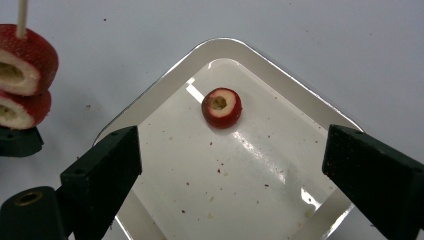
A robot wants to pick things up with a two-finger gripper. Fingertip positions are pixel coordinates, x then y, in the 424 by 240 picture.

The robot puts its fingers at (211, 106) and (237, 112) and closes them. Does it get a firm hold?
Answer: No

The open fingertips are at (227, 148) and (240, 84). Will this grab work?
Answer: Yes

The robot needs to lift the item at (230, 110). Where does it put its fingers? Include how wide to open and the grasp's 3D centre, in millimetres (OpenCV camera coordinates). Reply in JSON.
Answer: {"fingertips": [[191, 123], [255, 102]], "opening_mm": 51, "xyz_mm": [9, -6, 164]}

